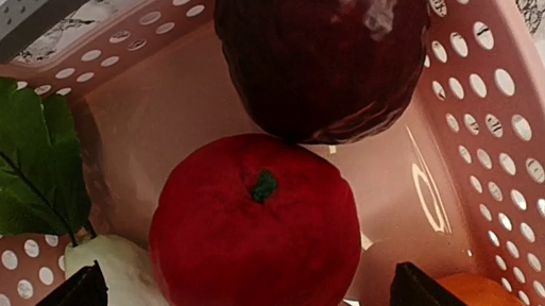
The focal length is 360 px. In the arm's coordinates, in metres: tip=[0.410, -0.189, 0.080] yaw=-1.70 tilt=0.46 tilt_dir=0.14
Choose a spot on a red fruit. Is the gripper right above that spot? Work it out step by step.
Red fruit: at (254, 233)
Spot straight below the gripper: (246, 289)
Gap right in the image ≈ 0.002 m
Gap up in the image ≈ 0.017 m
Image right, in the arm's axes = (cos(yaw), sin(yaw)) = (cos(-1.70), sin(-1.70)) = (-0.129, -0.992)
Image up, in the arm's axes = (-sin(yaw), cos(yaw)) = (0.992, -0.129)
Move = gap right × image right + gap up × image up = 0.002 × (-0.129, -0.992) + 0.017 × (0.992, -0.129) = (0.017, -0.004) m
Goal = tip + move = (0.410, -0.189) + (0.017, -0.004) = (0.427, -0.193) m
Length of the move = √(0.017² + (-0.004)²) = 0.017 m
Lined up (within 0.02 m)? 0.017 < 0.02, so yes
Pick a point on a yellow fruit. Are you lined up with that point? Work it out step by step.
Yellow fruit: at (483, 294)
Spot straight below the gripper: (246, 289)
Gap right in the image ≈ 0.092 m
Gap up in the image ≈ -0.026 m
Image right, in the arm's axes = (cos(yaw), sin(yaw)) = (cos(-1.70), sin(-1.70)) = (-0.129, -0.992)
Image up, in the arm's axes = (-sin(yaw), cos(yaw)) = (0.992, -0.129)
Move = gap right × image right + gap up × image up = 0.092 × (-0.129, -0.992) + (-0.026) × (0.992, -0.129) = (-0.038, -0.088) m
Goal = tip + move = (0.410, -0.189) + (-0.038, -0.088) = (0.372, -0.277) m
Length of the move = √((-0.038)² + (-0.088)²) = 0.096 m
Lined up (within 0.02 m)? 0.096 ≥ 0.02, so no
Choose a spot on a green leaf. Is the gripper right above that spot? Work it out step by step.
Green leaf: at (6, 148)
Spot straight below the gripper: (246, 289)
Gap right in the image ≈ -0.099 m
Gap up in the image ≈ 0.038 m
Image right, in the arm's axes = (cos(yaw), sin(yaw)) = (cos(-1.70), sin(-1.70)) = (-0.129, -0.992)
Image up, in the arm's axes = (-sin(yaw), cos(yaw)) = (0.992, -0.129)
Move = gap right × image right + gap up × image up = -0.099 × (-0.129, -0.992) + 0.038 × (0.992, -0.129) = (0.050, 0.093) m
Goal = tip + move = (0.410, -0.189) + (0.050, 0.093) = (0.460, -0.096) m
Length of the move = √(0.050² + 0.093²) = 0.106 m
Lined up (within 0.02 m)? 0.106 ≥ 0.02, so no
